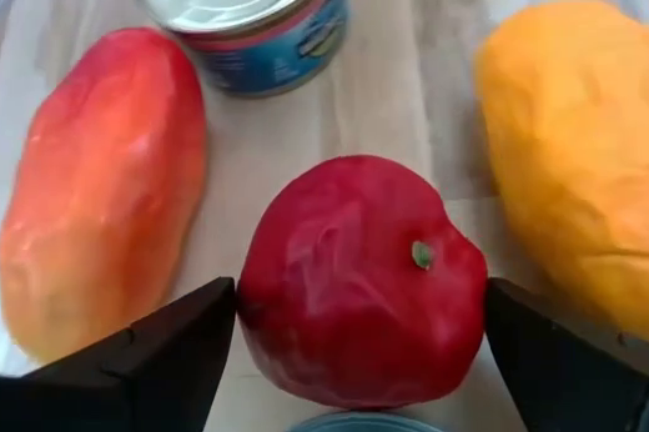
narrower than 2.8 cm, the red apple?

no

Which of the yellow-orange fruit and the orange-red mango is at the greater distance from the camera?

the orange-red mango

